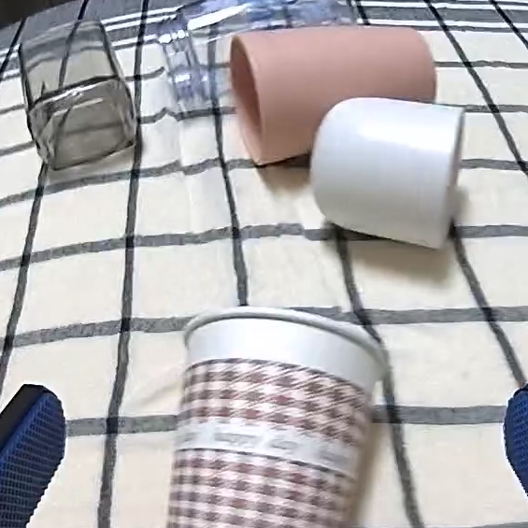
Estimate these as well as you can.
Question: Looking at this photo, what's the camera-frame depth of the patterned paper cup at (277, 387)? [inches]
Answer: 6.5

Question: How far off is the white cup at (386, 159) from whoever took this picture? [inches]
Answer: 9.6

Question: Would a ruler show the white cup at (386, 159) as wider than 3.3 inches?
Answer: no

